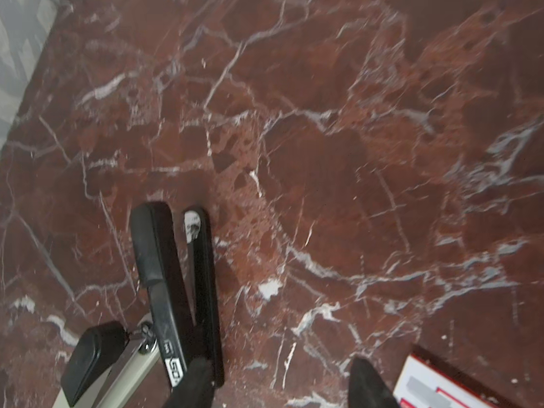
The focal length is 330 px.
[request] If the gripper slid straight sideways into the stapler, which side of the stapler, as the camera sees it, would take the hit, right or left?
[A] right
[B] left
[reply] [A] right
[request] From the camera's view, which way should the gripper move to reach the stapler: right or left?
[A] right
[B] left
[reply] [B] left
